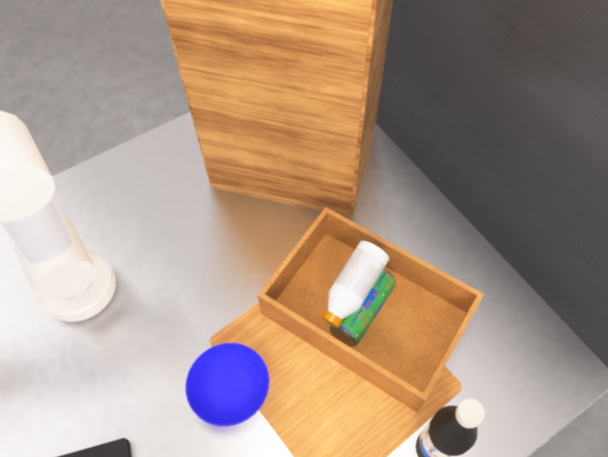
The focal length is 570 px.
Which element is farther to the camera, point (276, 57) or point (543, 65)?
point (543, 65)

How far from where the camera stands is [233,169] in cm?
103.6

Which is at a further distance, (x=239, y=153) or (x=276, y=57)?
(x=239, y=153)

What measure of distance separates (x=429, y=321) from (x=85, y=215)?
65.7cm

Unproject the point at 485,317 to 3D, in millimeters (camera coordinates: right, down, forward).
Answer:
(309, 151, 965)

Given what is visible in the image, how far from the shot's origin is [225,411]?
885mm

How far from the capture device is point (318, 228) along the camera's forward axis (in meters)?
0.991

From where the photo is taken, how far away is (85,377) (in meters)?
0.923

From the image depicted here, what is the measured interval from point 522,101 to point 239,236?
56.7cm

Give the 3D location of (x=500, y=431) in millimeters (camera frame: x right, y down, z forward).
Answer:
(301, 310, 870)

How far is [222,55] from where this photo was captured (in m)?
0.802

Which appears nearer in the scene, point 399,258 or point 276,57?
point 276,57

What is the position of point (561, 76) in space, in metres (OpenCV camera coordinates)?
(0.416, -0.245, 0.914)

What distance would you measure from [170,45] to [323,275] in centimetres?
180.6

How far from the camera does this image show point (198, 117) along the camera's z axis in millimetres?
935

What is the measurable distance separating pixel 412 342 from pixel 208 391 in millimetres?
338

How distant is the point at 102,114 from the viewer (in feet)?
7.463

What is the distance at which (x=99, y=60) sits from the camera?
95.56 inches

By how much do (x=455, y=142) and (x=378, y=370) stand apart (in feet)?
2.029

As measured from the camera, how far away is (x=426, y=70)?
4.005 ft

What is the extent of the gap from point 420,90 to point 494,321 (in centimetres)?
56.4
